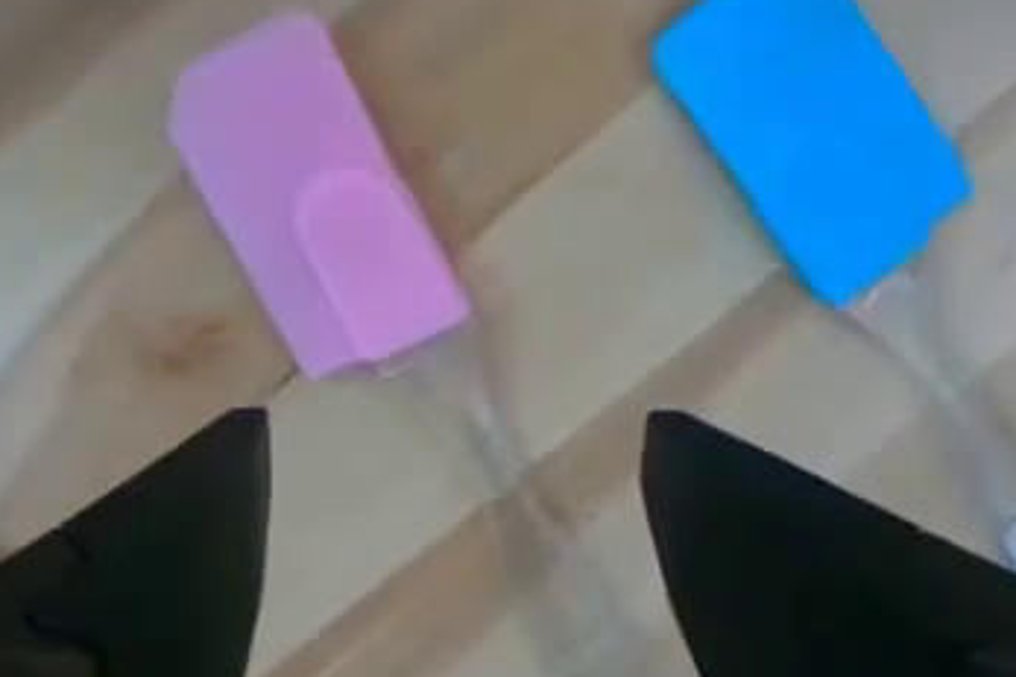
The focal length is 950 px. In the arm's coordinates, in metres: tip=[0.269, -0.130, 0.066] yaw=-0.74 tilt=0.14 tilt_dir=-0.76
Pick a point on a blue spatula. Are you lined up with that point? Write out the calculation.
Blue spatula: at (806, 121)
Spot straight below the gripper: (384, 279)
Error right in the picture ≈ 0.071 m
Error up in the picture ≈ 0.027 m
Picture right, in the arm's axes = (cos(yaw), sin(yaw)) = (cos(-0.74), sin(-0.74)) = (0.738, -0.674)
Picture up, in the arm's axes = (-sin(yaw), cos(yaw)) = (0.674, 0.738)
Move = error right × picture right + error up × picture up = 0.071 × (0.738, -0.674) + 0.027 × (0.674, 0.738) = (0.071, -0.028) m
Target = tip + move = (0.269, -0.130) + (0.071, -0.028) = (0.340, -0.158) m
Distance to move = √(0.071² + (-0.028)²) = 0.076 m
Lined up (within 0.02 m)? 0.076 ≥ 0.02, so no
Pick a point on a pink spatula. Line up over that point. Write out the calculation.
Pink spatula: at (314, 197)
Spot straight below the gripper: (384, 279)
Error right in the picture ≈ -0.012 m
Error up in the picture ≈ 0.015 m
Picture right, in the arm's axes = (cos(yaw), sin(yaw)) = (cos(-0.74), sin(-0.74)) = (0.738, -0.674)
Picture up, in the arm's axes = (-sin(yaw), cos(yaw)) = (0.674, 0.738)
Move = error right × picture right + error up × picture up = -0.012 × (0.738, -0.674) + 0.015 × (0.674, 0.738) = (0.001, 0.019) m
Target = tip + move = (0.269, -0.130) + (0.001, 0.019) = (0.270, -0.111) m
Distance to move = √(0.001² + 0.019²) = 0.019 m
Lined up before moving (within 0.02 m)? 0.019 < 0.02, so yes
